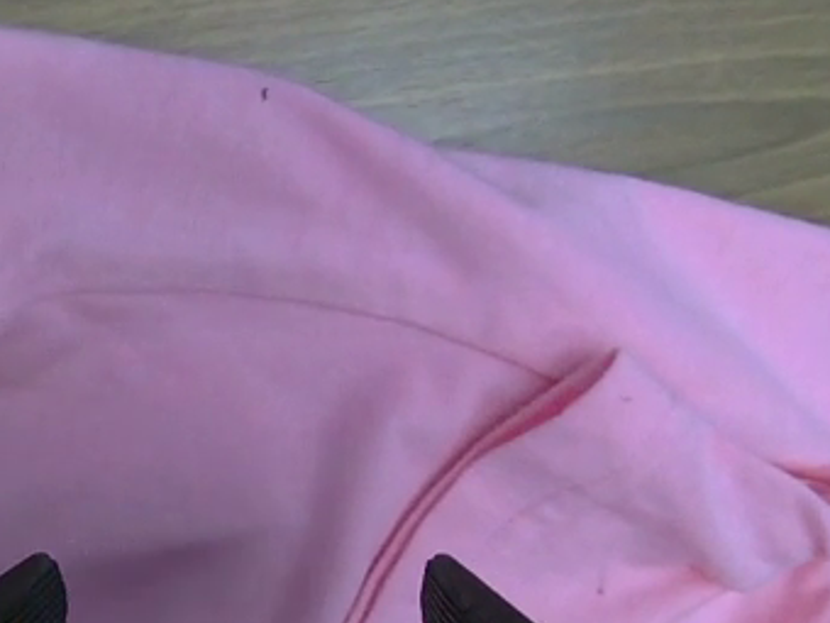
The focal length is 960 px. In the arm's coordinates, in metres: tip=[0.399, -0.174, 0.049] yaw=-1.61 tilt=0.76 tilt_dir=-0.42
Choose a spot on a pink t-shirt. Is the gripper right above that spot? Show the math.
Pink t-shirt: pixel (155, 321)
Spot straight below the gripper: (196, 537)
Offset right in the picture ≈ -0.008 m
Offset up in the picture ≈ 0.039 m
Picture right, in the arm's axes = (cos(yaw), sin(yaw)) = (cos(-1.61), sin(-1.61)) = (-0.039, -0.999)
Picture up, in the arm's axes = (-sin(yaw), cos(yaw)) = (0.999, -0.039)
Move = offset right × picture right + offset up × picture up = -0.008 × (-0.039, -0.999) + 0.039 × (0.999, -0.039) = (0.039, 0.006) m
Goal = tip + move = (0.399, -0.174) + (0.039, 0.006) = (0.438, -0.168) m
Length of the move = √(0.039² + 0.006²) = 0.039 m
Lined up (within 0.02 m)? 0.039 ≥ 0.02, so no
